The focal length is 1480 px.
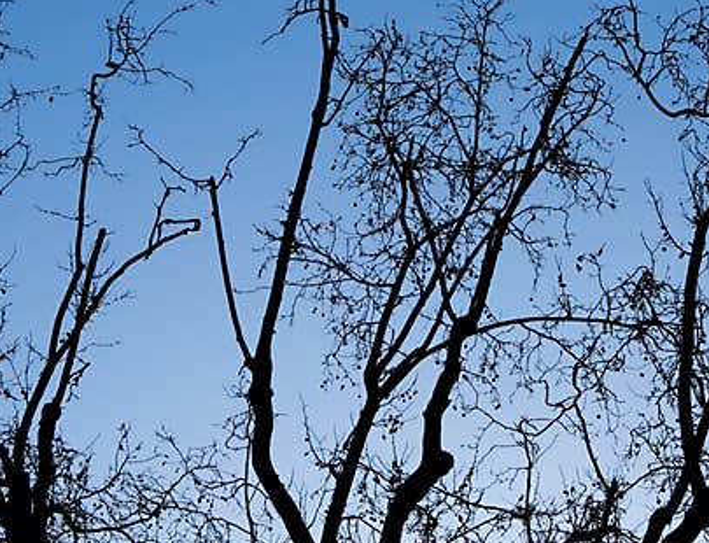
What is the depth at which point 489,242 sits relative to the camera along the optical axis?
907cm

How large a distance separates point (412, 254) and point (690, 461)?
2073mm

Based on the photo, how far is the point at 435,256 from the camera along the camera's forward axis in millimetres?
9079

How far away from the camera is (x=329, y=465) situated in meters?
8.71

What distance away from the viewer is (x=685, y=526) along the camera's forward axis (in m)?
8.20

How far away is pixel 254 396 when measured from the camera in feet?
27.1

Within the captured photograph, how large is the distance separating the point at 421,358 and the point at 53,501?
233 cm

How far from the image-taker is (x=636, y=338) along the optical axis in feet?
30.1

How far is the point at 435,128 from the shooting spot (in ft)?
30.4

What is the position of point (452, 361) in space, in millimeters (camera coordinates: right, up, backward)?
(560, -517, -8493)

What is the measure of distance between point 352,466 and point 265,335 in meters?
0.90

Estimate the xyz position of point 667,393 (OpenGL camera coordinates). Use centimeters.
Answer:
(190, -74, -902)

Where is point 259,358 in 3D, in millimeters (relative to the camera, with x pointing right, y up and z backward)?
(-531, -487, -8304)

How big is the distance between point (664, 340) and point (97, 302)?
3463mm

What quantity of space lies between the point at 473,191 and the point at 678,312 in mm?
1451

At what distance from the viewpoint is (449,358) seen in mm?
8516

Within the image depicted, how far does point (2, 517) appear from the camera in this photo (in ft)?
27.0

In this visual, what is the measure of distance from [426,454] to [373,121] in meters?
2.15
